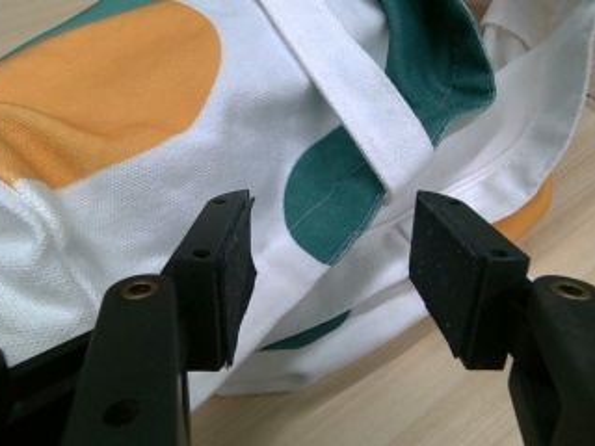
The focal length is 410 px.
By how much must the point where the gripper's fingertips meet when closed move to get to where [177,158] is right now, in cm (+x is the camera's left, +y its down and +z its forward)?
(5.0, -2.2, 1.8)

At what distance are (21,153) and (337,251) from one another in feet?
0.32

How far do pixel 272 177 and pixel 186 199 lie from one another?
0.04 metres

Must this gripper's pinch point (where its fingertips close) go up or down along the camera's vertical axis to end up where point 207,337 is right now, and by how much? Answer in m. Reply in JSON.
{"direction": "down", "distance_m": 0.020}

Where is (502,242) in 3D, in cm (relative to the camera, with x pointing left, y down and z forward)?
(-4.1, 0.4, 7.9)

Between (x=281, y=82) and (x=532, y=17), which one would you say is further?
(x=532, y=17)

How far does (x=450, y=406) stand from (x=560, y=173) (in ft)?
0.46

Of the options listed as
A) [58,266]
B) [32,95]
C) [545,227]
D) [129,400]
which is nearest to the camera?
[129,400]

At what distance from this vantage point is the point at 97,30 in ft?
0.50

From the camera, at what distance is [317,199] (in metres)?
0.16

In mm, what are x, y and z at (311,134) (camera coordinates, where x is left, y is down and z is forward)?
(-6, -36, 164)

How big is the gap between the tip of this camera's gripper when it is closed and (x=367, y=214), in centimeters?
3.7

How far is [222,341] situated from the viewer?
0.265ft

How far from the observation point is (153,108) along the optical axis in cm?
13.5

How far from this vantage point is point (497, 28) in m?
0.20

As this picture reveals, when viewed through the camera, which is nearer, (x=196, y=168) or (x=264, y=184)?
(x=196, y=168)

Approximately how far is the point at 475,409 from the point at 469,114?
124mm

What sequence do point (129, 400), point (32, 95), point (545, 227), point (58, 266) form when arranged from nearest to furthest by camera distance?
point (129, 400)
point (58, 266)
point (32, 95)
point (545, 227)

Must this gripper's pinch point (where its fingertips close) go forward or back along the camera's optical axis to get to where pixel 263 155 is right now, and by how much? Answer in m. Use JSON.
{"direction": "forward", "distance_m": 0.041}

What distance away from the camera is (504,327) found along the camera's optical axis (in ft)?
0.26

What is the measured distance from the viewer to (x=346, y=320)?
5.91 inches

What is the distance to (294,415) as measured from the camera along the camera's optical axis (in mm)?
148

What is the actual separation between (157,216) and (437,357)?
118mm

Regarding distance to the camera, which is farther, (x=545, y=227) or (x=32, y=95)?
(x=545, y=227)

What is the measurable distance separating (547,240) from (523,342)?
14.1cm

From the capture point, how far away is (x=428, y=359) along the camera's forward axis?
158 millimetres

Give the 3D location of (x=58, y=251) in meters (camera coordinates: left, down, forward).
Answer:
(0.064, 0.008, 0.109)
